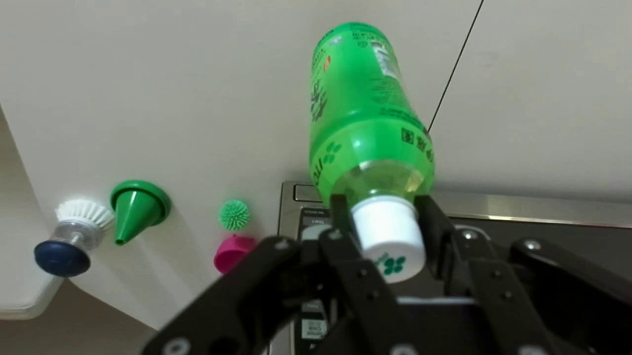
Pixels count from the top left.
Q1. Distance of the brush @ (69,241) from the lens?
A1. 40.9 cm

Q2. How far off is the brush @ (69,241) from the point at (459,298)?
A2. 44.6 cm

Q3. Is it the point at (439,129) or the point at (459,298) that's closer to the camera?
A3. The point at (459,298)

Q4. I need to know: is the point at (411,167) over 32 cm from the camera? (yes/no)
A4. No

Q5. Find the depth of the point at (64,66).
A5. 35.0 cm

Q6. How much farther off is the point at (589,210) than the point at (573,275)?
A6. 33.3 cm

